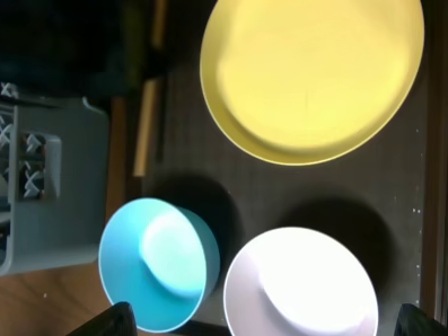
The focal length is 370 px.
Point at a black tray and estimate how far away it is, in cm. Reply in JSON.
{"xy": [352, 197], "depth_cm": 30.1}
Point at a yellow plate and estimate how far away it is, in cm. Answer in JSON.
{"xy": [310, 61], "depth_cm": 31.0}
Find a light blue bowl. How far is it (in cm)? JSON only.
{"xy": [159, 266], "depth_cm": 37.7}
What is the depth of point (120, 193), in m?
0.397
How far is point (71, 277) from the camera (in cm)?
43.4
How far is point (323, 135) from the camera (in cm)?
30.7
